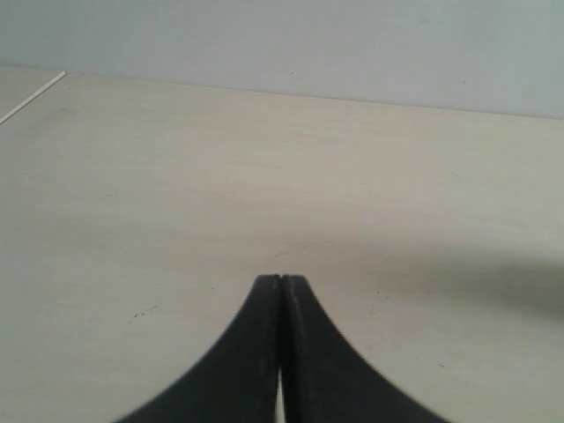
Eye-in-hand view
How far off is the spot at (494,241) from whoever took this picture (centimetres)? 41.3 cm
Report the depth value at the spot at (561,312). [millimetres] 348 mm
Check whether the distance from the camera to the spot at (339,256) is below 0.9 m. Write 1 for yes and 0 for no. 1
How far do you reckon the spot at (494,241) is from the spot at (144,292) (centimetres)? 31.8 cm
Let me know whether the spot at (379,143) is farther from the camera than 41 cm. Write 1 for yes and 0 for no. 1
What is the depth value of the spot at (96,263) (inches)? 14.1 in
